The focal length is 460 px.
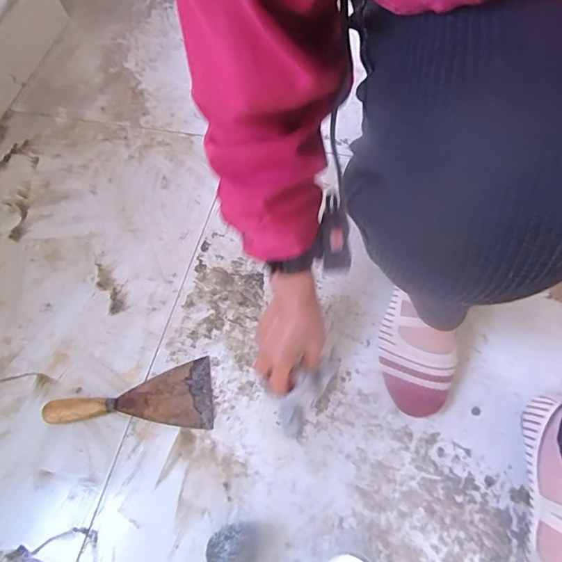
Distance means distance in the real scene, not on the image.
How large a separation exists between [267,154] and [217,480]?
1.210 ft

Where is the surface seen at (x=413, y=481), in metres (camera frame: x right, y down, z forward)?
(0.147, 0.223, 0.516)

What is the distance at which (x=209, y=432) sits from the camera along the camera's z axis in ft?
1.822

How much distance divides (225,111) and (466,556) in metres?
0.487

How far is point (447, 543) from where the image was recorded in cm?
48.4

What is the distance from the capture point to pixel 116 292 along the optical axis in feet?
2.143

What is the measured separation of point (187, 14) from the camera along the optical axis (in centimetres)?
28.2

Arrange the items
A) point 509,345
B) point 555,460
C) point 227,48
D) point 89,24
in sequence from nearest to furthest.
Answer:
1. point 227,48
2. point 555,460
3. point 509,345
4. point 89,24

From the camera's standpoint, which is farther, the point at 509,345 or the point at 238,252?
the point at 238,252

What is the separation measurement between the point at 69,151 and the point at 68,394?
40.8 centimetres

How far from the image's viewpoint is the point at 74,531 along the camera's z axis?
0.516 metres

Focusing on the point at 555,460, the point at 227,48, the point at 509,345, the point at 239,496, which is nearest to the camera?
the point at 227,48

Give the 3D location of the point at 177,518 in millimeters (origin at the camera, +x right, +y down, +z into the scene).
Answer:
(-114, 263, 514)

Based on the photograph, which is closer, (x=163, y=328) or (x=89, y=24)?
(x=163, y=328)

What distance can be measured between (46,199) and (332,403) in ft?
1.771

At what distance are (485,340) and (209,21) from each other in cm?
48.7

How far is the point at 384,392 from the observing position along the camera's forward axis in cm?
56.5

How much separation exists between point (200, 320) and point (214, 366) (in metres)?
0.072

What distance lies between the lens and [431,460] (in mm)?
525

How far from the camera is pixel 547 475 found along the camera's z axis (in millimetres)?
452

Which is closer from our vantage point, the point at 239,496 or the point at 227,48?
the point at 227,48

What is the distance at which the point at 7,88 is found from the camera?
2.601 ft

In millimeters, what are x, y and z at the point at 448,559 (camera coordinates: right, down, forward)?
(172, 286, 477)
